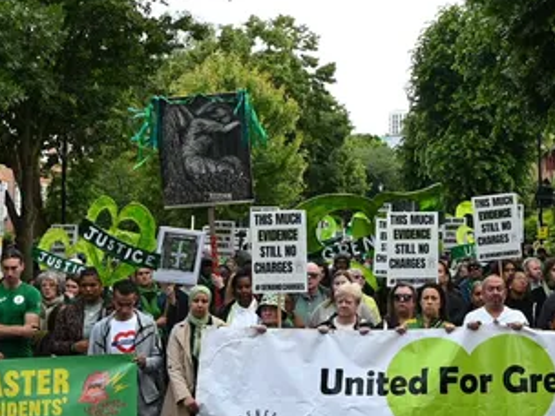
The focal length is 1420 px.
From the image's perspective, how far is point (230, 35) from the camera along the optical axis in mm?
77349

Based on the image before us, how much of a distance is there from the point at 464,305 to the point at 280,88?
56812 mm

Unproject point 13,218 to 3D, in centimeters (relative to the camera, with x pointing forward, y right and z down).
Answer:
(3399, -631, 24)

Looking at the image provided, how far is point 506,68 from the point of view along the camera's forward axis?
78.0 feet

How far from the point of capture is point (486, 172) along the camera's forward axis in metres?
52.7

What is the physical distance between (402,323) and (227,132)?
701cm

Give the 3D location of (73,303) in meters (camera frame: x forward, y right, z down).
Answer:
(12.32, -1.76, 0.83)

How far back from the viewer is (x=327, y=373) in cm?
1039

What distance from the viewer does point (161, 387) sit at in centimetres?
1057

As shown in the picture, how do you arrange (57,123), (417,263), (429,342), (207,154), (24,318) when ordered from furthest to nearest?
(57,123) > (207,154) > (417,263) > (24,318) > (429,342)

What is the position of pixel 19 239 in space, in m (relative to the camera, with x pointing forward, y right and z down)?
(32.83, -5.97, 0.74)

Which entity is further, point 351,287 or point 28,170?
point 28,170

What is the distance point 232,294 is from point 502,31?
10217mm

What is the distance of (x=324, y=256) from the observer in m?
20.7

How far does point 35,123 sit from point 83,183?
16.8 meters

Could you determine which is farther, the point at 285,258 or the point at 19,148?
the point at 19,148

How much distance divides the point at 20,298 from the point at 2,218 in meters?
43.2

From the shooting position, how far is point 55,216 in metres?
49.3

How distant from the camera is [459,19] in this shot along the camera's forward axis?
48483 mm

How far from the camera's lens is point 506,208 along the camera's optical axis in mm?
16184

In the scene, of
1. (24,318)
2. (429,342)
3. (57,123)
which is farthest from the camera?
(57,123)

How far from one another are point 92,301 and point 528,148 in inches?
1769

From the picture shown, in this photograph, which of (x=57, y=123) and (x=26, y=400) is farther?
(x=57, y=123)
